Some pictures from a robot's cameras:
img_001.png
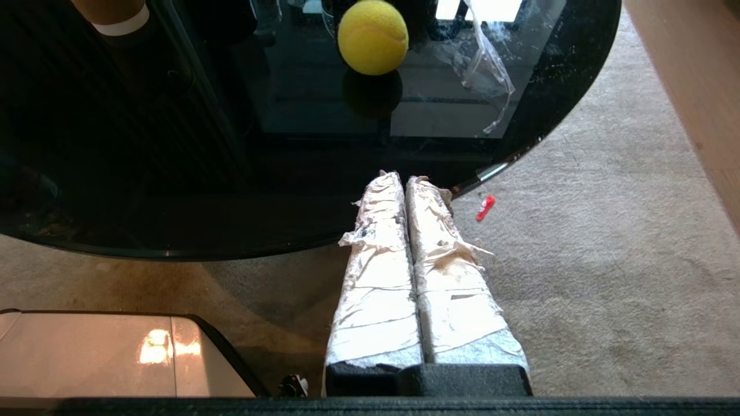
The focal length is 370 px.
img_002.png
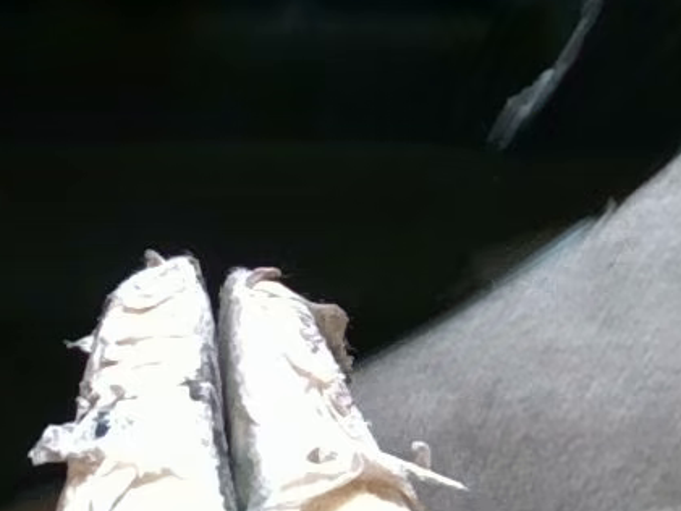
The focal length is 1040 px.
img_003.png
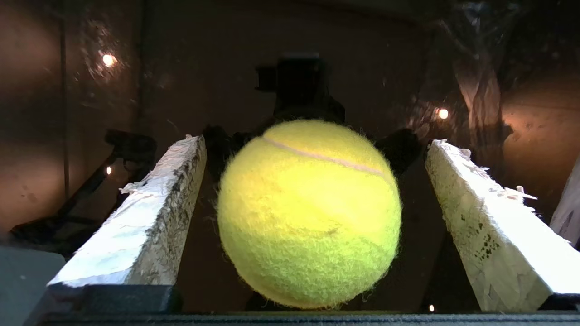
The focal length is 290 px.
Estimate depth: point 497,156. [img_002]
29.2cm
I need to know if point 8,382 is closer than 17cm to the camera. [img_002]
nope
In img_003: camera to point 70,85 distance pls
24.8cm
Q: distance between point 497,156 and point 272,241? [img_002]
7.4cm
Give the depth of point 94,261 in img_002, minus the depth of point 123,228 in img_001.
-4.7cm
